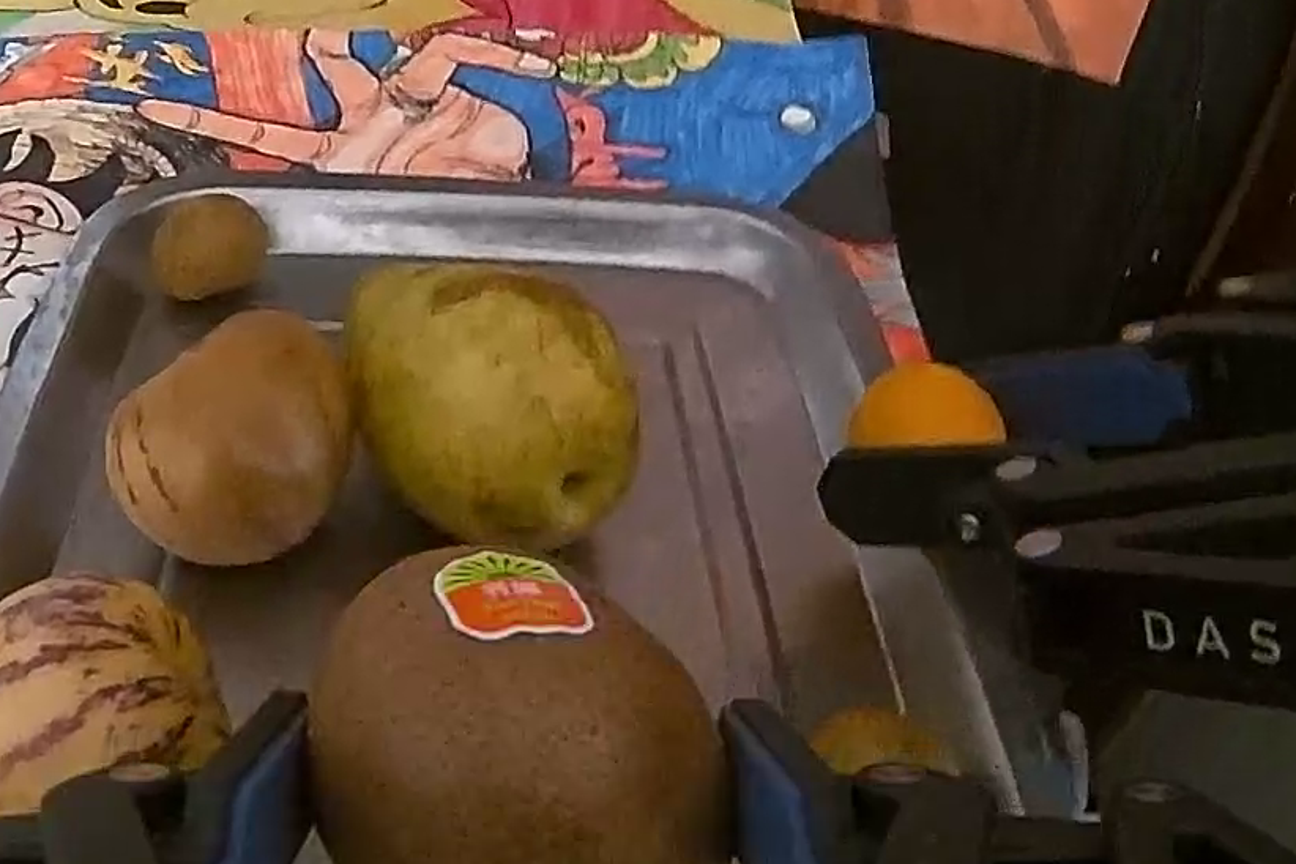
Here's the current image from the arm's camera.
Prompt: Suppose the frame were flipped horizontally; would the brown kiwi at 517,765 then be rightward of the striped pepino melon at 68,697?
A) yes
B) no
Response: B) no

Prompt: When pixel columns are numbered from the right, which object has the smaller column index, the brown kiwi at 517,765 or the striped pepino melon at 68,697?
A) the brown kiwi
B) the striped pepino melon
Response: A) the brown kiwi

Prompt: Does the brown kiwi at 517,765 fail to be nearer the lens than the small brown fruit at 210,245?
A) yes
B) no
Response: B) no

Prompt: If tape were laid horizontally from the left edge of the picture, which would it reach using less tape, the small brown fruit at 210,245 or the green pear at 494,405?
A) the green pear
B) the small brown fruit
Response: B) the small brown fruit

Prompt: If the robot visits the green pear at 494,405 first and then the small brown fruit at 210,245, which way does it travel between them, left or right?
A) left
B) right
Response: A) left

